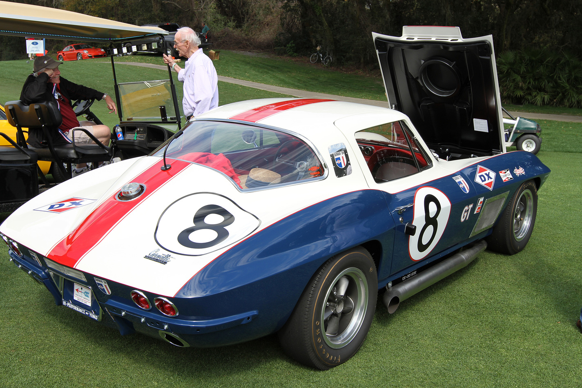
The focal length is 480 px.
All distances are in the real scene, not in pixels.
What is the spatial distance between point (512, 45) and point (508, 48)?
3.79 feet

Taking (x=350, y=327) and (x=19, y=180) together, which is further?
(x=19, y=180)

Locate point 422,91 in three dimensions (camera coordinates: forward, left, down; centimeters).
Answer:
(503, -138, -108)

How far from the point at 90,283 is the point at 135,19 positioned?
3563cm

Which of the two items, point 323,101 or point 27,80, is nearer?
point 323,101

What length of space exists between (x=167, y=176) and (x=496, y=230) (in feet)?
10.3

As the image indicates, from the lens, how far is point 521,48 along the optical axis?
20421 mm

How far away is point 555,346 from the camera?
128 inches

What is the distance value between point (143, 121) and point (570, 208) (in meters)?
5.84

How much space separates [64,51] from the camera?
9.31m

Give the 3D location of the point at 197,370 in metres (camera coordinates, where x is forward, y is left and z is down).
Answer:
(2.91, 0.56, 1.06)

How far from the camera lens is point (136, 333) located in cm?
325

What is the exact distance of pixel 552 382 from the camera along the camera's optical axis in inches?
112

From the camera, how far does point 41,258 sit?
2.83 m

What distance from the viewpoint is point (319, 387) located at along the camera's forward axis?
275 centimetres

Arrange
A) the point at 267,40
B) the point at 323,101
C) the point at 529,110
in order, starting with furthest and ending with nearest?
the point at 267,40
the point at 529,110
the point at 323,101

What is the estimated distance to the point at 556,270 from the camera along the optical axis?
14.5ft

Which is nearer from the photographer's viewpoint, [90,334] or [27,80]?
[90,334]

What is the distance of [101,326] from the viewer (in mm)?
3379

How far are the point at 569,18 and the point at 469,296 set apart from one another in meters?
22.8

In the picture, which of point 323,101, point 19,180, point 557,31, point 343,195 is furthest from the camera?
point 557,31

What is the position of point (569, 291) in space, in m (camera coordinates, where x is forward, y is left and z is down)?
(4.04, -2.34, 0.81)

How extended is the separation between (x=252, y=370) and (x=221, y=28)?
34282 millimetres
